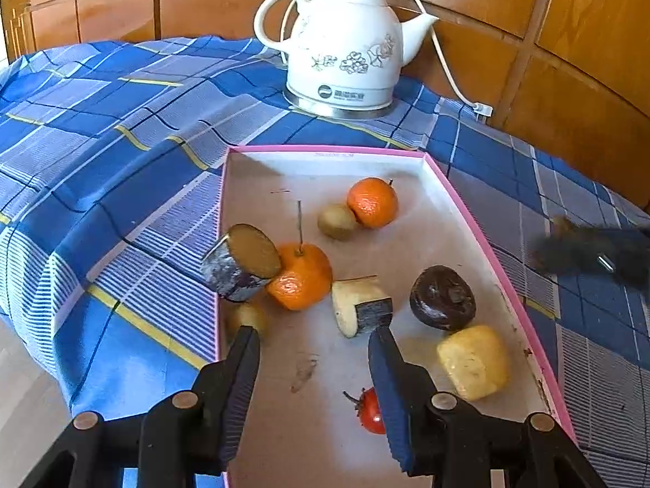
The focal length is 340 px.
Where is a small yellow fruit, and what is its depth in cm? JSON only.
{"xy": [337, 223], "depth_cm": 23.9}
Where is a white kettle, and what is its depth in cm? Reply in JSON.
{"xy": [347, 48], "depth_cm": 34.2}
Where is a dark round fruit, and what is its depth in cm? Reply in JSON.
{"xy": [442, 298], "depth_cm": 19.7}
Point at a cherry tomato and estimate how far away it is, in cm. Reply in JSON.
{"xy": [368, 408], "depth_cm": 14.9}
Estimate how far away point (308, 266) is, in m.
0.190
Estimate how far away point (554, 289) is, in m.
0.255
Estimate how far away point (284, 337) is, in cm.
19.4
